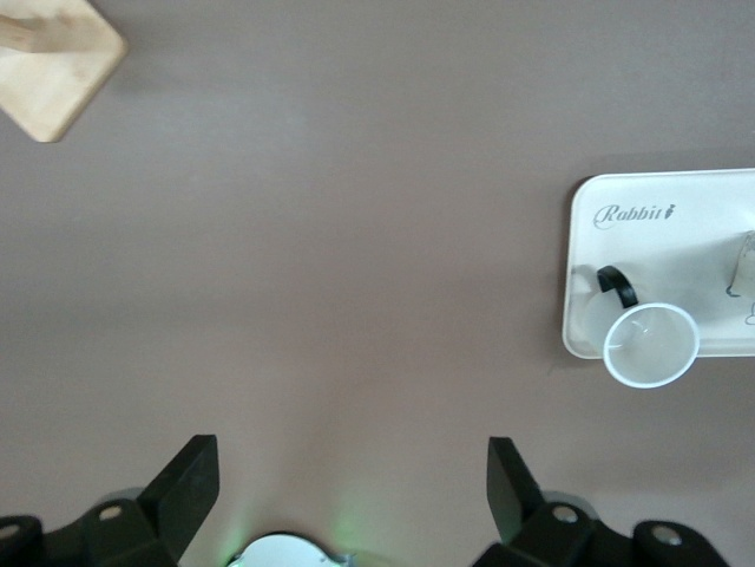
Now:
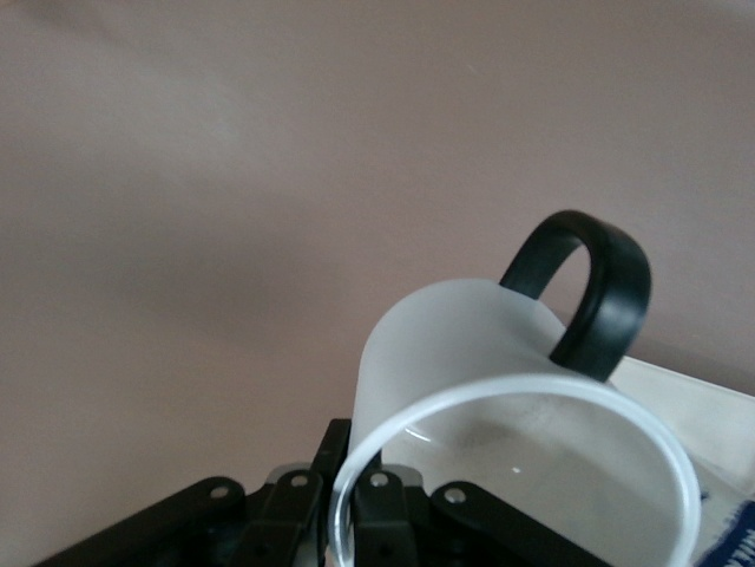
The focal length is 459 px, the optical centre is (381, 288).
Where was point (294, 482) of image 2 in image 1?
on the gripper
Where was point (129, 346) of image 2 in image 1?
[286, 315]
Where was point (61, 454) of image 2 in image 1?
[269, 411]
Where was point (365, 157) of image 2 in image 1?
[412, 95]
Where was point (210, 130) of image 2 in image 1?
[285, 124]
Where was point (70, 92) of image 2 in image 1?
[174, 140]
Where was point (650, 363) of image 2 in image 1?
[718, 171]
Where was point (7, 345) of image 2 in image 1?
[203, 345]
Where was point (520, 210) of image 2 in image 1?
[557, 85]
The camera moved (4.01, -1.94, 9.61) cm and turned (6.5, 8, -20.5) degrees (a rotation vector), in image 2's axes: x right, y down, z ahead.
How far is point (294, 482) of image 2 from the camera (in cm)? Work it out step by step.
Same point in image 1: it moves with the camera, so can't triangulate
Depth by eye: about 11.8 cm
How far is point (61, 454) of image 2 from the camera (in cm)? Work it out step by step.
Same point in image 1: (269, 411)
Lens distortion: small
Corrected for the turn = (269, 411) rotated by (-6.5, -8, 20.5) degrees = (145, 412)
Shift in x = 145 - 61 = 84 px
Pixels from centre = 145 - 381 = -236 px
Depth = (focal length * move right - pixels from centre * move ahead) / shift = (459 * 4.01 - (-236) * 9.61) / 84 = (1840.59 - (-2267.96)) / 84 = 4108.55 / 84 = 48.9 cm
